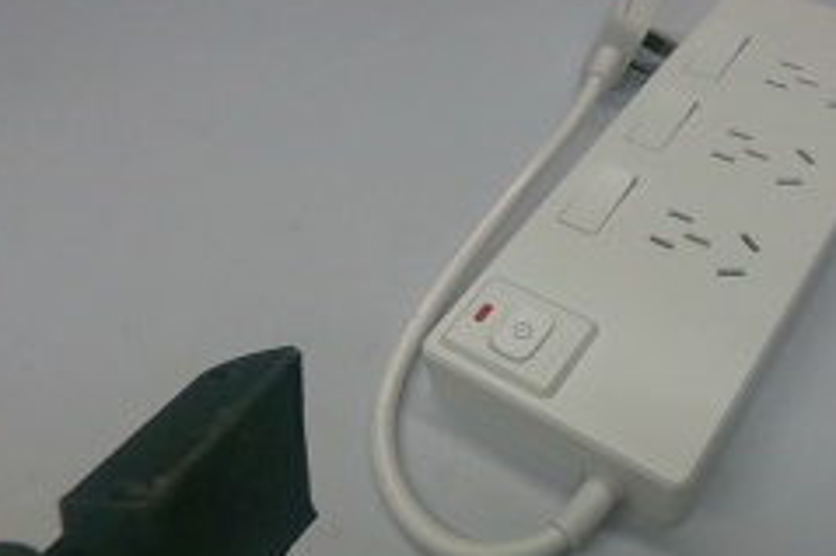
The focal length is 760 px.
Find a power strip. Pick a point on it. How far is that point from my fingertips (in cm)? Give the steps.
Where the fingertips would meet: pixel (583, 386), depth ≈ 11.2 cm
Power strip: pixel (603, 340), depth ≈ 21.7 cm
Forward = object depth - fingertip depth = 21.7 - 11.2 = 10.5 cm
Right of the fingertips ≈ 1.4 cm
Down from the fingertips ≈ -0.7 cm
Straight-line distance = sqrt(forward^2 + right^2 + down^2) = sqrt(10.5^2 + 1.4^2 + (-0.7)^2) = 10.6 cm
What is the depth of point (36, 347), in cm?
26.4
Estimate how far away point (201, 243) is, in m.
0.287
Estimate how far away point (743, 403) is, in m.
0.213
